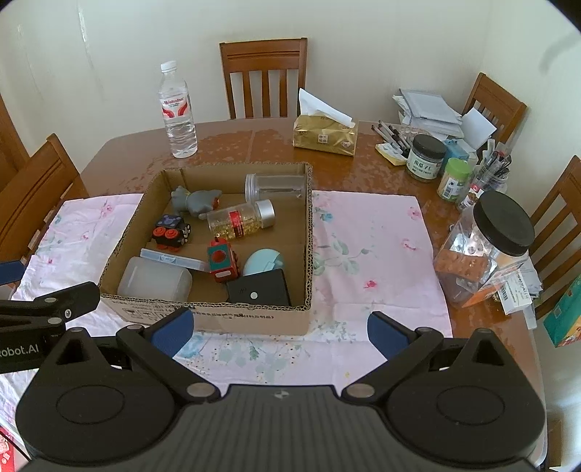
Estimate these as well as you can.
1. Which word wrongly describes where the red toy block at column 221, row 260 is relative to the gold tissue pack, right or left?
right
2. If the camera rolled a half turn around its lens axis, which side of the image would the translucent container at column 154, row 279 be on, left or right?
right
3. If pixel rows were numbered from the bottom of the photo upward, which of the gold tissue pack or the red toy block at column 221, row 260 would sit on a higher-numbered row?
the gold tissue pack
